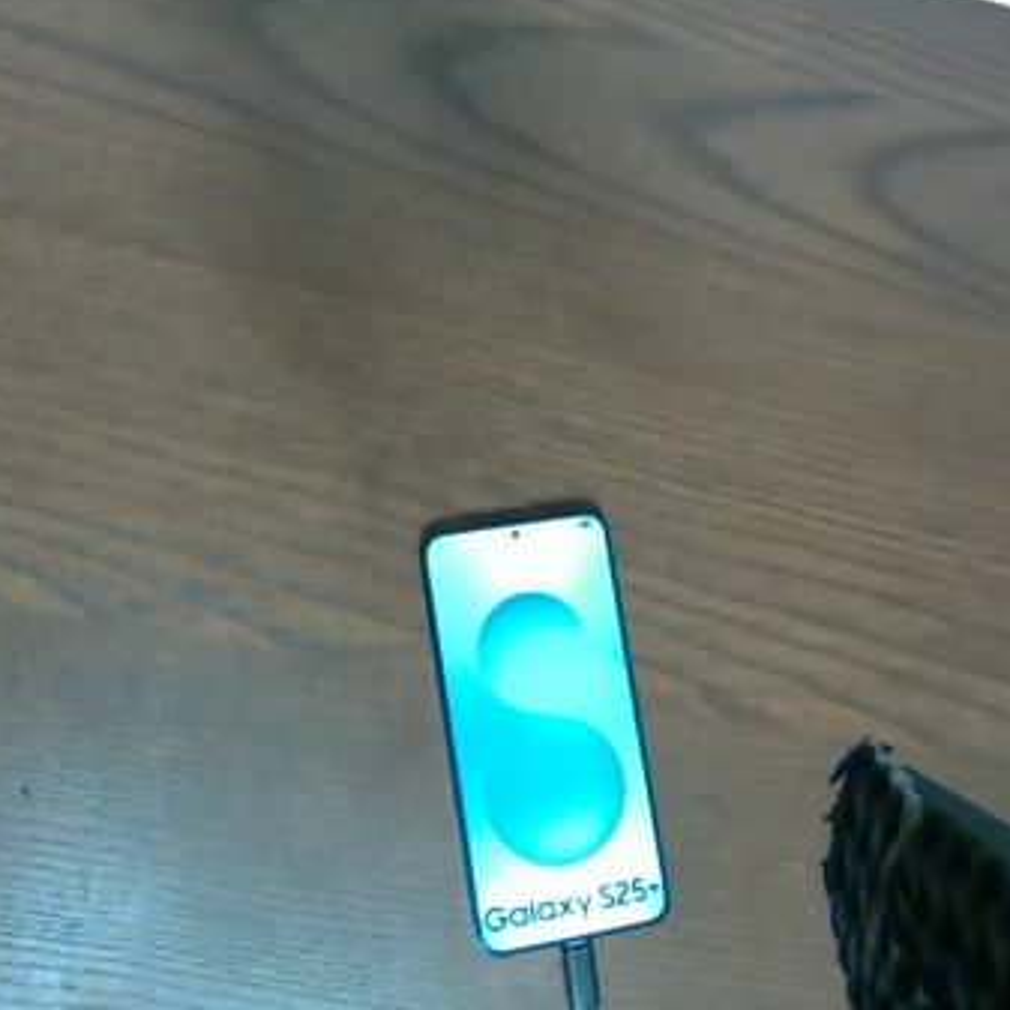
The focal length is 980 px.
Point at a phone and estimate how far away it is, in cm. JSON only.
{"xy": [558, 825], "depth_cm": 35.9}
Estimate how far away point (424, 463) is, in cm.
38.3
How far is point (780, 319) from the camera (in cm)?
41.6
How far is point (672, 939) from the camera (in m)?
0.370
